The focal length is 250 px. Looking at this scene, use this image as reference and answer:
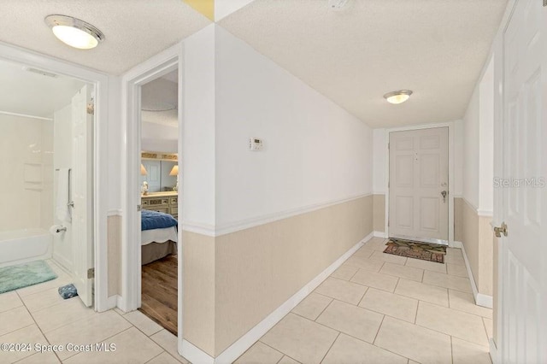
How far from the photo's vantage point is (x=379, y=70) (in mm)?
2258

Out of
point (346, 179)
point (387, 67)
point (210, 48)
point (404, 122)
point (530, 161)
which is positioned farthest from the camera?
point (404, 122)

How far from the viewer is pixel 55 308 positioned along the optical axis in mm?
2342

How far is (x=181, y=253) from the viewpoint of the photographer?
1.76 m

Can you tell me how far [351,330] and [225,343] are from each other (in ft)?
3.37

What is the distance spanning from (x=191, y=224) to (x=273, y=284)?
2.95ft

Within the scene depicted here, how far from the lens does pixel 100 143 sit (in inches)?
88.1

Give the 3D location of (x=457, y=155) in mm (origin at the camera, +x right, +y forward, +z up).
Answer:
(3238, 4328, 458)

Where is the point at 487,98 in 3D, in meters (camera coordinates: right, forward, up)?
(2.06, 2.37, 0.80)

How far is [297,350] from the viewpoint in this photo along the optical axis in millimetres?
1769

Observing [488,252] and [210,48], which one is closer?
[210,48]

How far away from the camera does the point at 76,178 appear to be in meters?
2.54

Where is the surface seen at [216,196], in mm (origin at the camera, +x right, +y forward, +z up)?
(-365, 1581, -96)

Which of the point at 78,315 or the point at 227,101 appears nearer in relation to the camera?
the point at 227,101

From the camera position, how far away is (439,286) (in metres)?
2.79

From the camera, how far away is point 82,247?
244 centimetres

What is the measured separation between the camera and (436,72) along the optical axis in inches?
90.5

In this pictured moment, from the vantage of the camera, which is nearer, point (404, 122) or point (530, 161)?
point (530, 161)

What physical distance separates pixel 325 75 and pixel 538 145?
176cm

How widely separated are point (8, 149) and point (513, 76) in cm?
615

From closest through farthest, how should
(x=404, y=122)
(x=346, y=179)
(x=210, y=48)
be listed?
(x=210, y=48), (x=346, y=179), (x=404, y=122)

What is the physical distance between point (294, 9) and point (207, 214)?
4.39 feet

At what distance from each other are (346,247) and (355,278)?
0.69 meters
